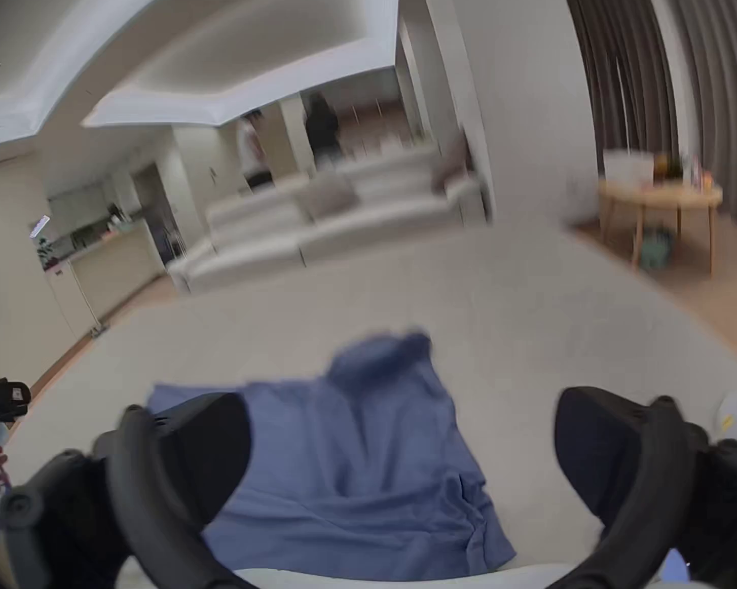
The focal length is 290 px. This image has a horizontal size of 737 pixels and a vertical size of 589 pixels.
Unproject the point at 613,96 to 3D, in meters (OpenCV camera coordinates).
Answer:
(2.609, -2.064, 1.799)

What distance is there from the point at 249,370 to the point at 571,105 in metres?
2.07

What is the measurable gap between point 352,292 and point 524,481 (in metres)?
0.59

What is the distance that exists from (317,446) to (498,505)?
0.797 feet

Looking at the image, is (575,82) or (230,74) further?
(230,74)

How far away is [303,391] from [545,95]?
1.89 meters

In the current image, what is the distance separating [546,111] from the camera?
1.25 metres

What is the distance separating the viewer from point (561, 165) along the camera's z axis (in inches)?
55.06

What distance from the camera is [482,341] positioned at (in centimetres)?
45.2

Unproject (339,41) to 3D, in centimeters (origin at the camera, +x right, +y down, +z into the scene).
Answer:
(-55.7, -384.5, 326.5)

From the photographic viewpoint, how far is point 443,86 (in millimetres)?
2800

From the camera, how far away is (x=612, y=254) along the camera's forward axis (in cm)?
127.2

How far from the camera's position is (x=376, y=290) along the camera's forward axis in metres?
0.72

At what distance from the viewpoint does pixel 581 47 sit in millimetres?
1832

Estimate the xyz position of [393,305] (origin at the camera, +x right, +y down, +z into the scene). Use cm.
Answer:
(5.5, 2.4, 64.4)

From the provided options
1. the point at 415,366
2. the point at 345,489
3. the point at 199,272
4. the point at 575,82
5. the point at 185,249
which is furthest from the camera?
the point at 185,249

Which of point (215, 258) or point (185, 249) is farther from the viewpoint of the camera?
point (185, 249)

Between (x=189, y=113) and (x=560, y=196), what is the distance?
581.0 centimetres

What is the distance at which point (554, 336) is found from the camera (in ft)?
1.30

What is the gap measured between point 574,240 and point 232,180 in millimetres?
6563

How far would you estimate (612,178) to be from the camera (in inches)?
43.46

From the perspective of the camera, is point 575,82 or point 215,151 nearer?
point 575,82

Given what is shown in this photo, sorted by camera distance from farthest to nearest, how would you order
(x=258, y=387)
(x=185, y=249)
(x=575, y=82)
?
1. (x=185, y=249)
2. (x=575, y=82)
3. (x=258, y=387)
